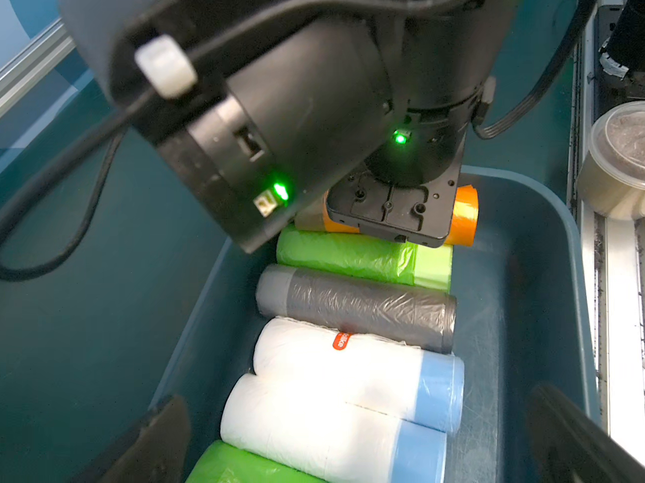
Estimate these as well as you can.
1. In this image, how far are the gripper's fingertips from the dark grey roll located at <406, 313>? (Unit: centimeters)
15.0 cm.
2. gripper to the white roll located at <382, 375>: go left or go right?
Right.
3. sideways move needed to align with the green roll located at <353, 254>? (Unit: centimeters)
0.2 cm right.
